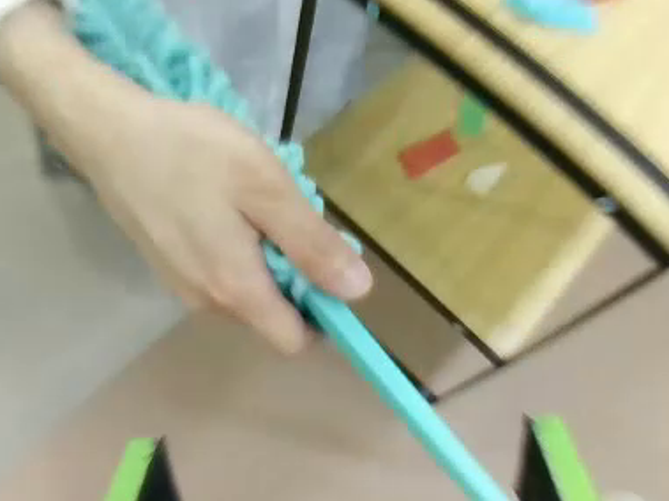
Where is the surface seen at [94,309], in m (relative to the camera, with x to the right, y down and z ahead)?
(-0.569, 0.141, 1.449)

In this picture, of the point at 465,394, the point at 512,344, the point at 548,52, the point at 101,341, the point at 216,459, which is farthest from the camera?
the point at 101,341

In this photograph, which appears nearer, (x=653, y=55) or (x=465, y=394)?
(x=653, y=55)

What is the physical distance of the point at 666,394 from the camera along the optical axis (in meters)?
0.579

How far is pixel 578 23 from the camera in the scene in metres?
0.273

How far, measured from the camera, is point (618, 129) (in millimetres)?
244

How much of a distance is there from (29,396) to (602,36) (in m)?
1.429

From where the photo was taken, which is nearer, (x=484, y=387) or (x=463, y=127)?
(x=463, y=127)

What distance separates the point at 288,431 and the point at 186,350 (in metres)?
0.110

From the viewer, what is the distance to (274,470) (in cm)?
49.9

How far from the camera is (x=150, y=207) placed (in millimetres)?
240

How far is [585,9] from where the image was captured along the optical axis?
278 mm

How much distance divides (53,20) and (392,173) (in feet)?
0.816

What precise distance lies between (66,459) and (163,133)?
0.355 meters

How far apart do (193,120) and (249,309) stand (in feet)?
0.249

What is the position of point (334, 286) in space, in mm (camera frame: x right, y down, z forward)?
(0, 14, 242)

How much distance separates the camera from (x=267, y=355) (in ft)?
1.758

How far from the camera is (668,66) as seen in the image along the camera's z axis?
27.3cm

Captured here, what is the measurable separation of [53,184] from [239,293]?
145.4cm

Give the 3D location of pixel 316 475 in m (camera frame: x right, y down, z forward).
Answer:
(-0.013, 0.184, 0.503)

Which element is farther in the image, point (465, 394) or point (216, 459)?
point (465, 394)

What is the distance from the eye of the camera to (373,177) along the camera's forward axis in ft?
1.419

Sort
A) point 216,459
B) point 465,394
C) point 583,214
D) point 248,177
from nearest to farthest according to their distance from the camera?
point 248,177, point 583,214, point 216,459, point 465,394
